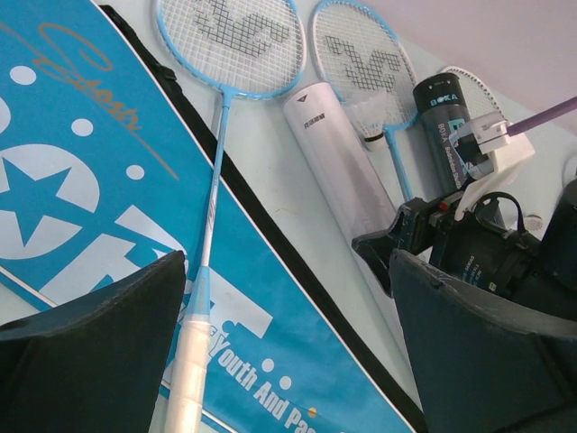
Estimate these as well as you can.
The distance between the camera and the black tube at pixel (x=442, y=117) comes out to 19 inches.
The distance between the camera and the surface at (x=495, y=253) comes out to 10 inches.
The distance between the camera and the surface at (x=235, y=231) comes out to 14 inches.
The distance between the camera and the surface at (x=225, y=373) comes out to 12 inches.
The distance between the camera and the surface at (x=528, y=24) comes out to 23 inches.
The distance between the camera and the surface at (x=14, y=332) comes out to 3 inches.
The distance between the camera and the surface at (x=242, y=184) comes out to 15 inches.
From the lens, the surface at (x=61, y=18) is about 13 inches away.
